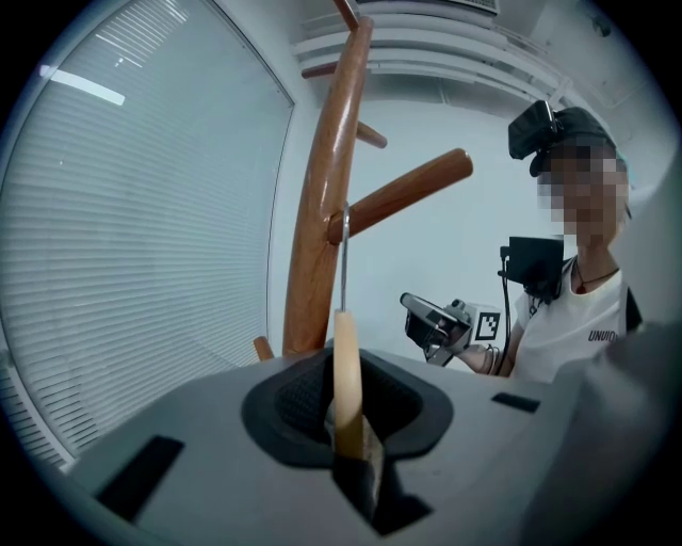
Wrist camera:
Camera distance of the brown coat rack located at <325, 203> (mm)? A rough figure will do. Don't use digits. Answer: one hundred eleven millimetres
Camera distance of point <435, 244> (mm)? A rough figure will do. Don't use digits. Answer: eight hundred forty-eight millimetres
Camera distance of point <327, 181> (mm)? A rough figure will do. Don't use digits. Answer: ninety-nine millimetres
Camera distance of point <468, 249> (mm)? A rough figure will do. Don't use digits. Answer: seven hundred ninety-six millimetres
